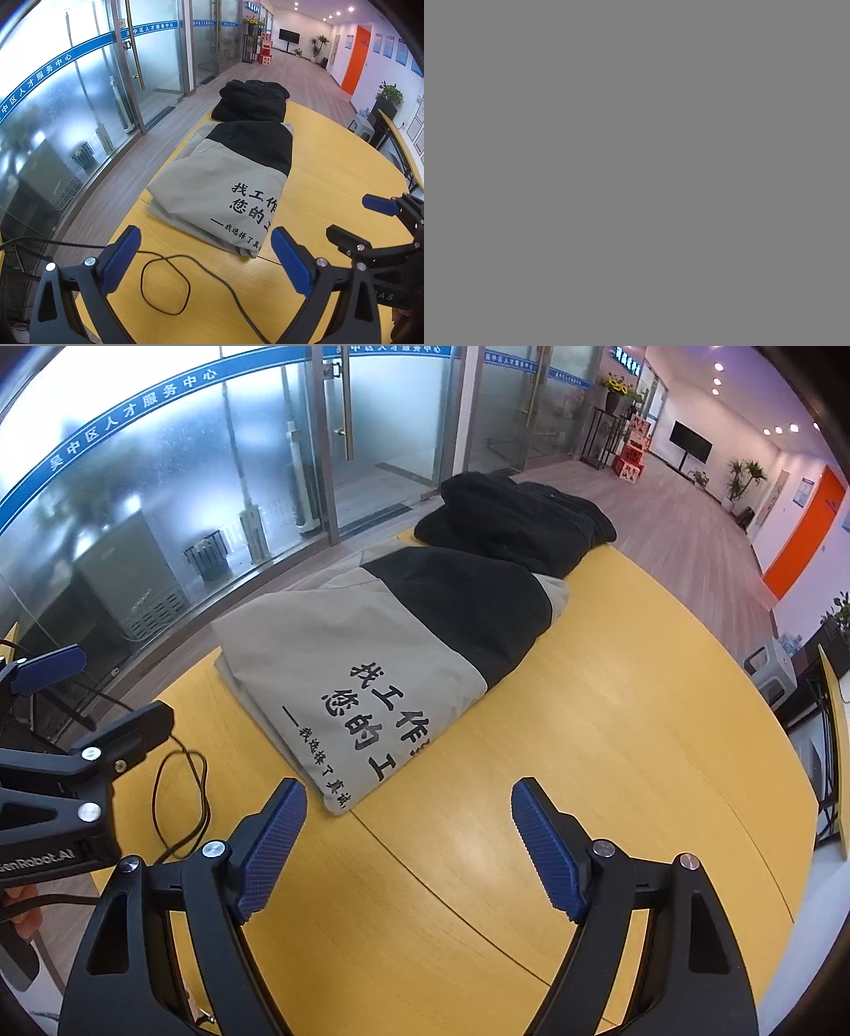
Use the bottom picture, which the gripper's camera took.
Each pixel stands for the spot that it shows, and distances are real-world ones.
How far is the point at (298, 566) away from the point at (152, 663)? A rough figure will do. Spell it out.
Eighty-four centimetres.
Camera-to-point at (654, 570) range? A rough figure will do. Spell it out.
One hundred eighty-nine centimetres.
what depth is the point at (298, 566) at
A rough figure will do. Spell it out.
One hundred forty-three centimetres.
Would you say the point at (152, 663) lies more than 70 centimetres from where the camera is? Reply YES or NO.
YES.
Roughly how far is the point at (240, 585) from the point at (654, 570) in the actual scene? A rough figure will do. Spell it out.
Two hundred eighty-two centimetres.
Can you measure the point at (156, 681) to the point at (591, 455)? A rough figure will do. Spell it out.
Four hundred eighty centimetres.
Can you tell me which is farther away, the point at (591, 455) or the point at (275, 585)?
The point at (591, 455).
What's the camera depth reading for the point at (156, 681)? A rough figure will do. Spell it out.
One hundred ten centimetres.
